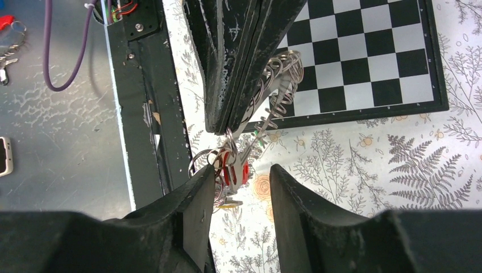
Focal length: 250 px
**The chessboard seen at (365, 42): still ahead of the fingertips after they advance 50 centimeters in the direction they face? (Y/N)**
N

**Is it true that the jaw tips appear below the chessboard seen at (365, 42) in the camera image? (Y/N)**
Y

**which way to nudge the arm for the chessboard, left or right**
right

